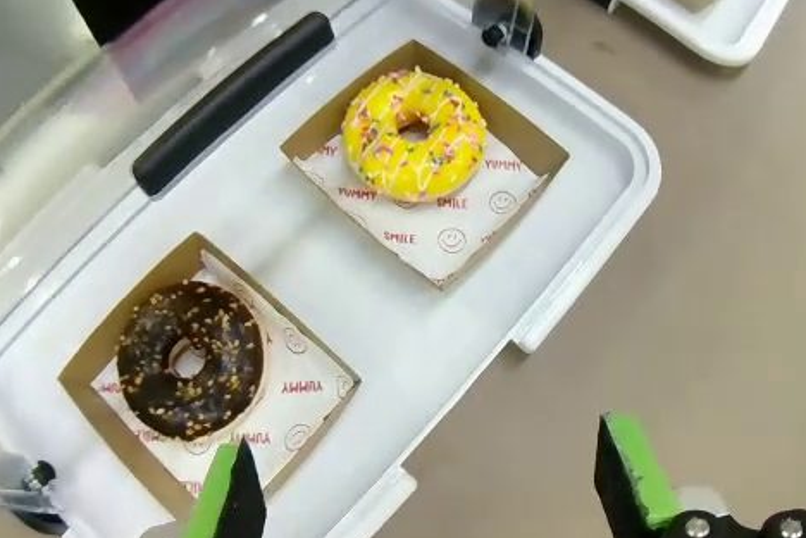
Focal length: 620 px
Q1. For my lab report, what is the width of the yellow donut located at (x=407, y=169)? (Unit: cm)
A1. about 9.0 centimeters

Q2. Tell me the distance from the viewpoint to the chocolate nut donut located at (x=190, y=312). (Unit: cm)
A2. about 34.7 centimeters

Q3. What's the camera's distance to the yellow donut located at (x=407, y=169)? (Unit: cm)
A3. about 38.5 centimeters

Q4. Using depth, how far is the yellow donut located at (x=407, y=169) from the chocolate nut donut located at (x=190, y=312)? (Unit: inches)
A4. about 6.2 inches

